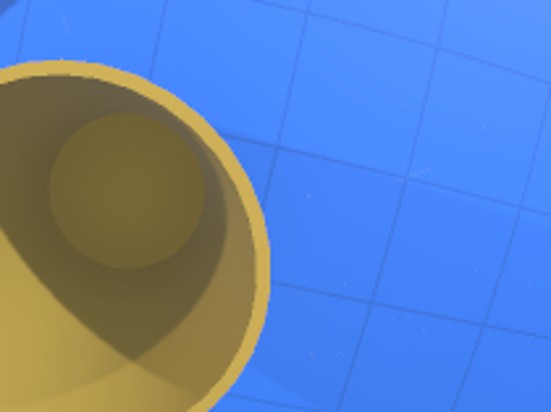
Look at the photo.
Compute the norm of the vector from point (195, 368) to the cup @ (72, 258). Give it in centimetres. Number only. 9.1
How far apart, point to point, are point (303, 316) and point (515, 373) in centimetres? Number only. 9.8
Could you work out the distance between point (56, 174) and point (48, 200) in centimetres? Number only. 1.0
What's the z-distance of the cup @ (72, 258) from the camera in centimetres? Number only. 22.5
